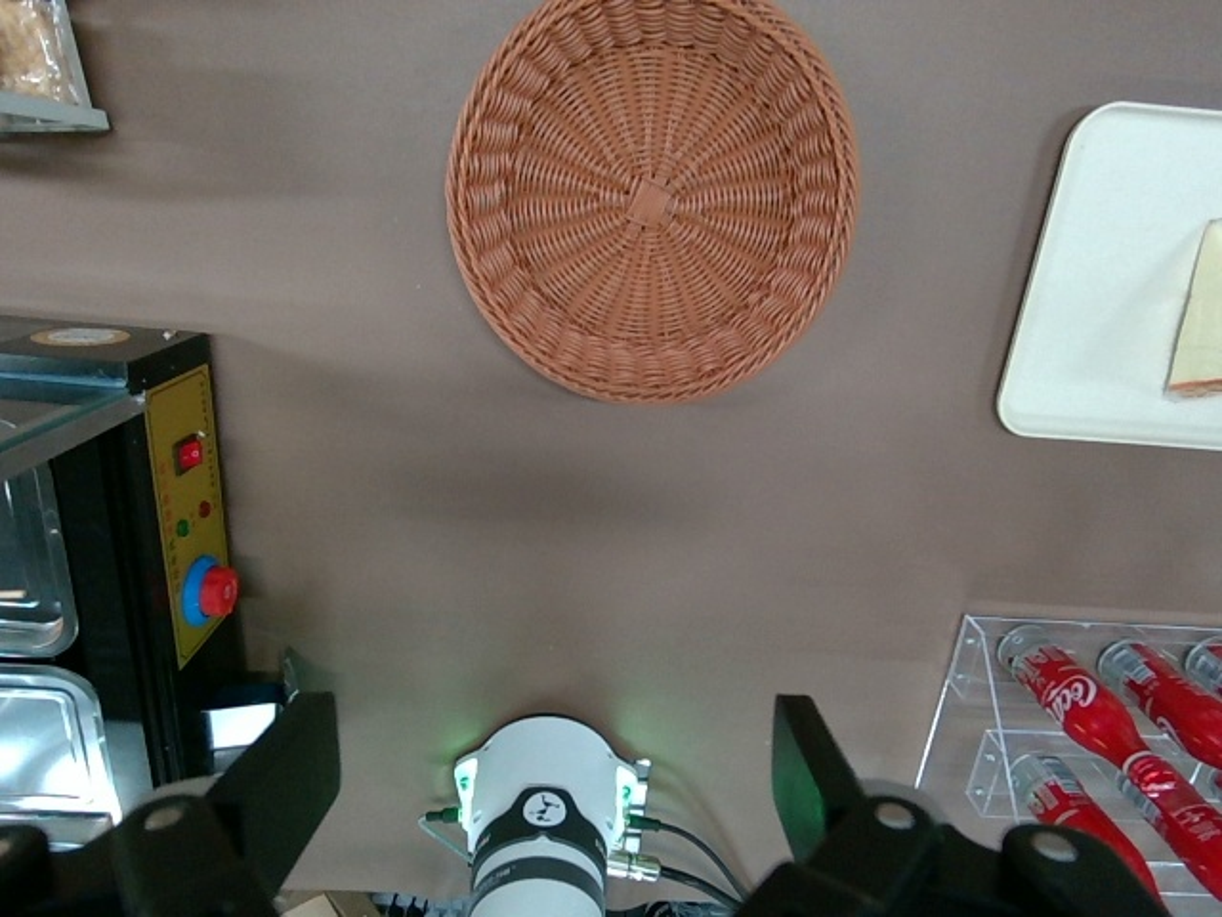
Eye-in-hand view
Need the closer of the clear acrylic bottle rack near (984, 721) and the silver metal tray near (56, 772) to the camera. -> The silver metal tray
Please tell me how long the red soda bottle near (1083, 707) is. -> 149mm
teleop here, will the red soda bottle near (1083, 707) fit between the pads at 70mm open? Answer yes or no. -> Yes
